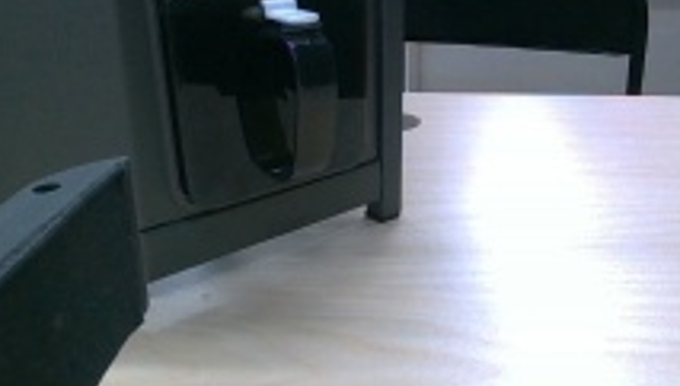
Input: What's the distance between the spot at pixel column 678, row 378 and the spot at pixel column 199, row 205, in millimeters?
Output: About 188 mm, straight-line.
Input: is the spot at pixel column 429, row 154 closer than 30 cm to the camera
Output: no
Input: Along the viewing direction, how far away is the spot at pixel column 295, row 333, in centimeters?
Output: Roughly 27.0 cm from the viewpoint.
